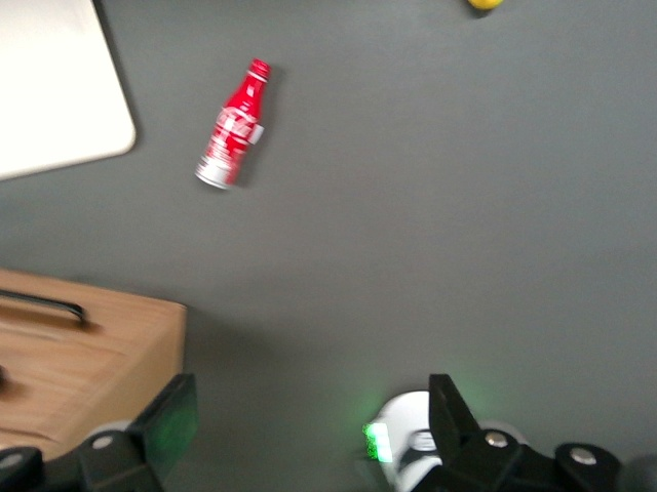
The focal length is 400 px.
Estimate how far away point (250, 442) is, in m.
0.757
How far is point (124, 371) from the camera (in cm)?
51.5
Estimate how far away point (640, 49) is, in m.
0.553
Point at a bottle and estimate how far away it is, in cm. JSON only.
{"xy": [234, 125], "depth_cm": 54.9}
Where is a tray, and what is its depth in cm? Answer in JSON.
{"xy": [51, 92], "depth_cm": 58.4}
